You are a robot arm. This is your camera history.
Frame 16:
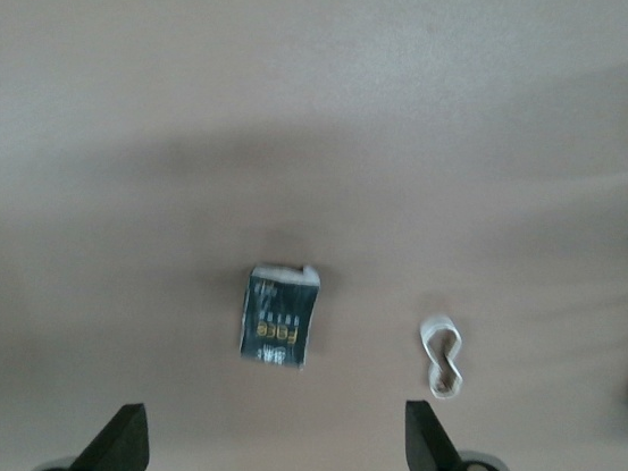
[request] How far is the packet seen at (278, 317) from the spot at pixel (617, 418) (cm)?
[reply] The 3D distance between the packet seen at (278, 317) and the spot at pixel (617, 418) comes to 31.5 cm.
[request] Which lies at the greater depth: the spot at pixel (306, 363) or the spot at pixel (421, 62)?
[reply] In terms of distance to the camera, between the spot at pixel (306, 363) and the spot at pixel (421, 62) the larger belongs to the spot at pixel (306, 363).
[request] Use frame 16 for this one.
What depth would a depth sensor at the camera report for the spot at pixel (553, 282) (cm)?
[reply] The camera sees the spot at pixel (553, 282) at a depth of 35.4 cm.
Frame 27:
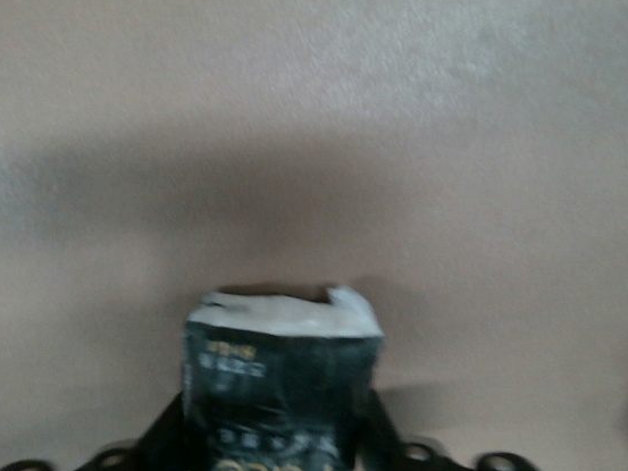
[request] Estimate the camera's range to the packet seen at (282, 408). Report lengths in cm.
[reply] The packet seen at (282, 408) sits 11.8 cm from the camera.
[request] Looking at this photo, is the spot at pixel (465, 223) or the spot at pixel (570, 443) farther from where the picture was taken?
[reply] As for the spot at pixel (465, 223) and the spot at pixel (570, 443), the farther away is the spot at pixel (570, 443).
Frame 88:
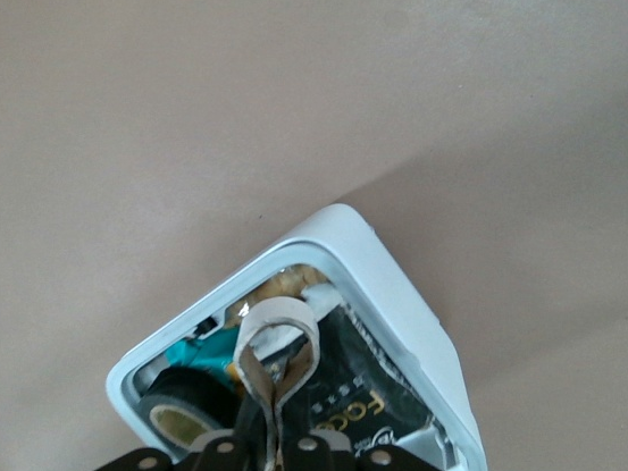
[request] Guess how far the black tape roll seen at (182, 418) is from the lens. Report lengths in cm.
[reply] The camera sees the black tape roll seen at (182, 418) at a depth of 20.2 cm.
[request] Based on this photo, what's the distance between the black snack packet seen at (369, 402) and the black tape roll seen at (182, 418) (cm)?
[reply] The black tape roll seen at (182, 418) lies at a distance from the black snack packet seen at (369, 402) of about 8.9 cm.
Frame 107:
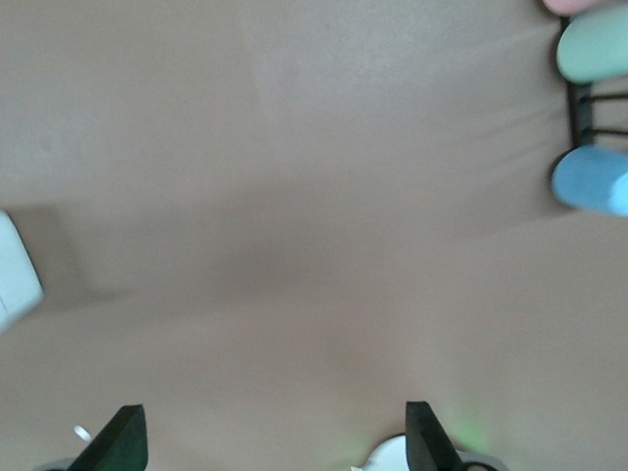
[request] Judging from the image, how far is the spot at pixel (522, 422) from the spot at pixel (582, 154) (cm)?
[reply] The distance of the spot at pixel (522, 422) from the spot at pixel (582, 154) is about 44.1 cm.
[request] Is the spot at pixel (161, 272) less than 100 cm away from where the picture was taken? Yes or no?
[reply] Yes
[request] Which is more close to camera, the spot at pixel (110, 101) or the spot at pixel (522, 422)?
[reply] Of the spot at pixel (522, 422) and the spot at pixel (110, 101), the one nearer the lens is the spot at pixel (110, 101).
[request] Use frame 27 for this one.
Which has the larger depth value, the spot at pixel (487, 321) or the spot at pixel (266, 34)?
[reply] Of the spot at pixel (487, 321) and the spot at pixel (266, 34), the camera is farther from the spot at pixel (487, 321).
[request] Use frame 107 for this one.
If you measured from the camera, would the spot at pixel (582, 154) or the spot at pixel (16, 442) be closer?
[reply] Depth-wise, of the spot at pixel (582, 154) and the spot at pixel (16, 442), the nearer is the spot at pixel (582, 154).
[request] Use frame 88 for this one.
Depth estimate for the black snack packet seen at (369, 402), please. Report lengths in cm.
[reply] The image puts the black snack packet seen at (369, 402) at a depth of 18.4 cm.
